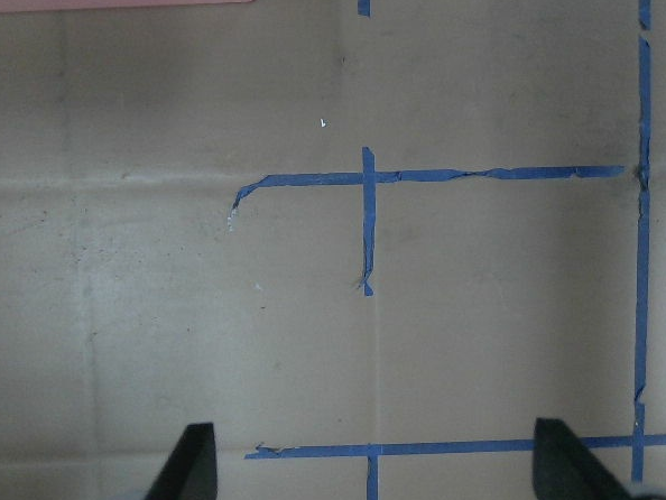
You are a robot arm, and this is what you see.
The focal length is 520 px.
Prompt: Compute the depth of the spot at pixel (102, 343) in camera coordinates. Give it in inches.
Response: approximately 18.0 inches

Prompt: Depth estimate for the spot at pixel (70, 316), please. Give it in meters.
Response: approximately 0.454 meters

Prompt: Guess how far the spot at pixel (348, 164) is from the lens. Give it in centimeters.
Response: approximately 44.4 centimeters

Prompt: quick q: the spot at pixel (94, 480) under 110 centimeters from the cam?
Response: yes

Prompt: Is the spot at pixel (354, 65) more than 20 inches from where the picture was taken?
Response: no

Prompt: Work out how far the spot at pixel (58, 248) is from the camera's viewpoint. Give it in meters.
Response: approximately 0.448 meters

